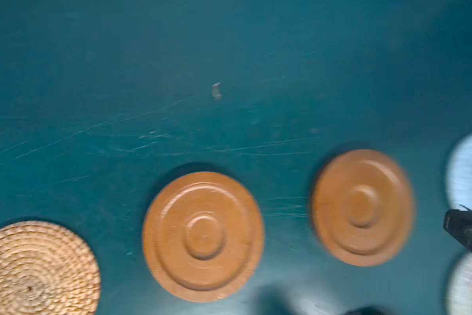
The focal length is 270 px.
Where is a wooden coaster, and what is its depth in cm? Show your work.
Pixel: (202, 222)
Edges: (143, 236), (263, 236)
Size in the image = 263 - 143 = 120 px
Physical size ≈ 11.0 cm
Distance = focal length × physical size / size in the image = 270 × 11.0 / 120 = 24.8 cm
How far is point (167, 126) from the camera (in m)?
0.248
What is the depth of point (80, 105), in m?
0.237
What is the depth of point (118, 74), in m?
0.243
